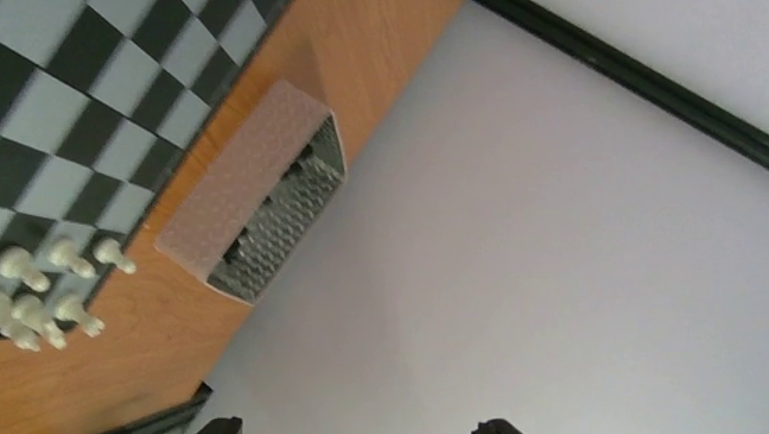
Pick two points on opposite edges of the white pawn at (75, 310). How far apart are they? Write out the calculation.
Actual size: about 3.1 cm
Opposite edges: (58, 301), (104, 327)
Size in the image = sqrt((104 - 58)^2 + (327 - 301)^2) = 53 px
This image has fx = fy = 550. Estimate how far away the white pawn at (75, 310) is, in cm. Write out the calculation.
Depth = focal length * actual size / size in the image = 550 * 3.1 / 53 = 32.2 cm
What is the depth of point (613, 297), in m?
0.758
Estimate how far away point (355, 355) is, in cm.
79.4
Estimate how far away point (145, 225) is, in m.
0.393
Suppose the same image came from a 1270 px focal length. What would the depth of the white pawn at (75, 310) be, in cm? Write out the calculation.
Depth = focal length * actual size / size in the image = 1270 * 3.1 / 53 = 74.3 cm
